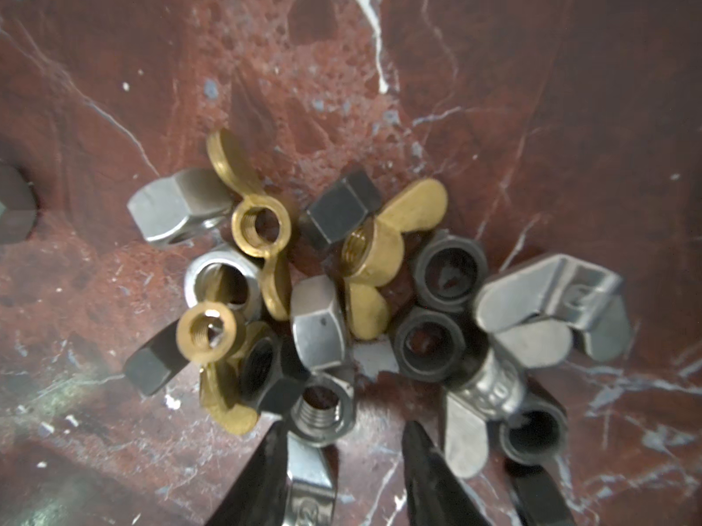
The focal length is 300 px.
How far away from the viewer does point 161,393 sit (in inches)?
4.23

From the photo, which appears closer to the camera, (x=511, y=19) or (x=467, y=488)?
(x=511, y=19)

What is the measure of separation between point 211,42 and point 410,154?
2.62 inches

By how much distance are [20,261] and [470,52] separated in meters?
0.16

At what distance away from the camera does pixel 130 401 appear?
10.9cm

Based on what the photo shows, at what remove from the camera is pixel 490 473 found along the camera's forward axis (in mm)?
107

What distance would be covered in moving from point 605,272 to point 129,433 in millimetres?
164

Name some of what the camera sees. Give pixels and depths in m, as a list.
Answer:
- threaded silver hex nut (321, 410): 0.103 m

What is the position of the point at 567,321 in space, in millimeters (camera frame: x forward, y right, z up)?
(80, 58, -14)

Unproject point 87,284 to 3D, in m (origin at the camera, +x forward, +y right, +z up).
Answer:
(0.102, -0.092, -0.007)

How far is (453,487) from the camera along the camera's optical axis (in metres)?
0.07

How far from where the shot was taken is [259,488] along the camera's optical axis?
2.64 inches

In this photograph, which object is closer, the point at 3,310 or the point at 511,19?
the point at 511,19

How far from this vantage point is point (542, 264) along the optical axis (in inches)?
3.10

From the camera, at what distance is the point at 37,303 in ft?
0.34

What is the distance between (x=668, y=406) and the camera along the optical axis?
0.10 meters

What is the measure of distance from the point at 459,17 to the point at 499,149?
0.04m
